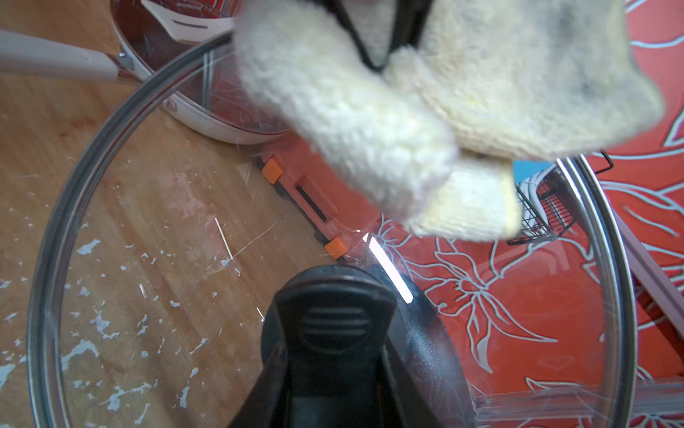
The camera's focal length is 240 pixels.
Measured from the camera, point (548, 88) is 0.079 m away.
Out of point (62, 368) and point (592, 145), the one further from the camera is point (62, 368).
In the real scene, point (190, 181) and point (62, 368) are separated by 0.234 m, point to point.
